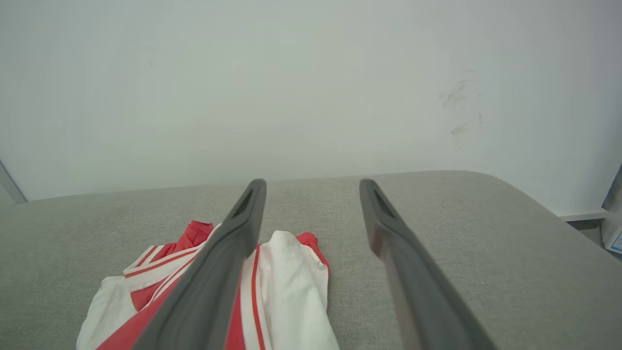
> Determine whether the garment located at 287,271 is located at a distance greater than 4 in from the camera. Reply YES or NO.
YES
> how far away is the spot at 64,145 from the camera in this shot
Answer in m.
0.68 m
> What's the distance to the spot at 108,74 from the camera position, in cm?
59 cm
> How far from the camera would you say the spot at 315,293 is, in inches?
8 in
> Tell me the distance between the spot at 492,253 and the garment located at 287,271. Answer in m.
0.24 m
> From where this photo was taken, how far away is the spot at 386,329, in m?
0.20 m
